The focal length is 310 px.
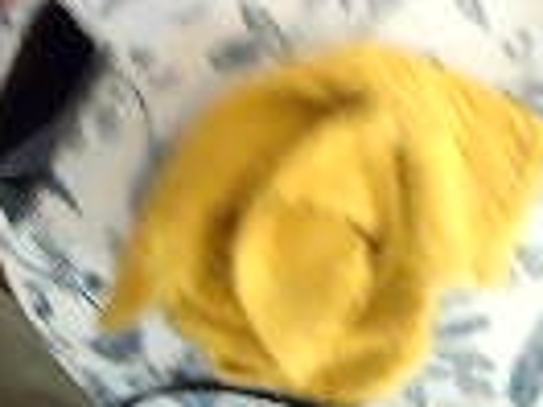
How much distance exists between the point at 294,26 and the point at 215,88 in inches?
2.01

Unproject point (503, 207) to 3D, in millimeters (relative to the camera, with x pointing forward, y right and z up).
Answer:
(122, 106, -9)

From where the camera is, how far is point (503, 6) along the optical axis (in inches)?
4.09

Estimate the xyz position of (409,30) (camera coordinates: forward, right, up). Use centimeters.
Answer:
(12.6, 6.8, 8.3)

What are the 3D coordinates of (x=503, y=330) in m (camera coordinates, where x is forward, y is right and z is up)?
(0.150, 0.127, -0.085)

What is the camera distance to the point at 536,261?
0.13 m

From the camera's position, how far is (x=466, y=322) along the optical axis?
0.15 metres

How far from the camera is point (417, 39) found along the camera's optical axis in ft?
0.41

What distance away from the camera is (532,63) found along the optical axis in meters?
0.11

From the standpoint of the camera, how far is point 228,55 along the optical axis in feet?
0.48

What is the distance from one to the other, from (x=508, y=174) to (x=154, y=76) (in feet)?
0.61

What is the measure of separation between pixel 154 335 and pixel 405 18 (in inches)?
9.30

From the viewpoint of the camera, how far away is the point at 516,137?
0.362 ft

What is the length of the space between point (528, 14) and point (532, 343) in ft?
0.64

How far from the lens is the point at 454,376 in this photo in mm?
166

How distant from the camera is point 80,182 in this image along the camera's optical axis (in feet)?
0.60
